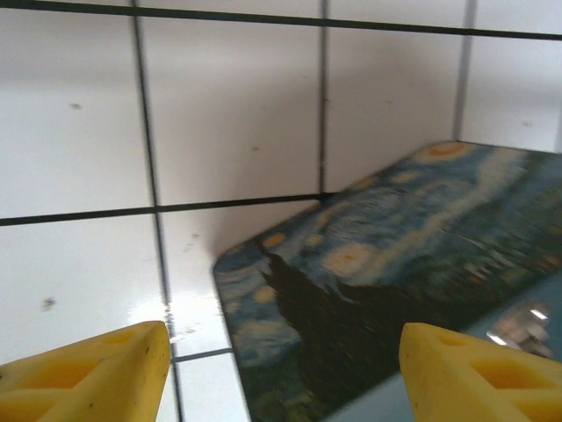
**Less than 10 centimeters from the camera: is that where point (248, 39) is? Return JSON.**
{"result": false}

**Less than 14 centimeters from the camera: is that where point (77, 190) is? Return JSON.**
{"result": false}

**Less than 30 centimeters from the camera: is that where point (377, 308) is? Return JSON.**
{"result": true}

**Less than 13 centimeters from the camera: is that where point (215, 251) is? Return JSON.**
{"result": false}

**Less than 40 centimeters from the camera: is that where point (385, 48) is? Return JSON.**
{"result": true}

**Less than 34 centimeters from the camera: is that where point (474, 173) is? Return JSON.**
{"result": true}

